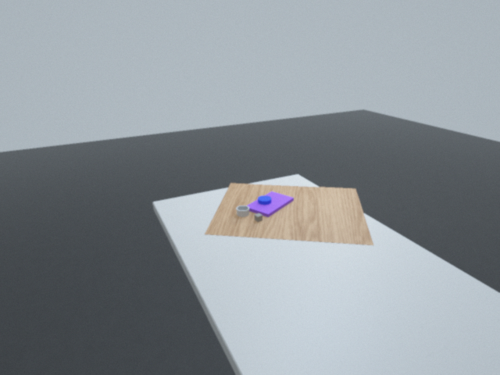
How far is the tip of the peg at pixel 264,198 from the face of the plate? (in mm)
About 13 millimeters
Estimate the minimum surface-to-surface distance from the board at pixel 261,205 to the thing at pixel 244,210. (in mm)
About 9 millimeters
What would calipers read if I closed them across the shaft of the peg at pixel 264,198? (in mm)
About 43 millimeters
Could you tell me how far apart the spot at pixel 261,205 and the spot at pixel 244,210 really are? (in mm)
About 71 millimeters
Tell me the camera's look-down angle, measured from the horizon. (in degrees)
About 23 degrees
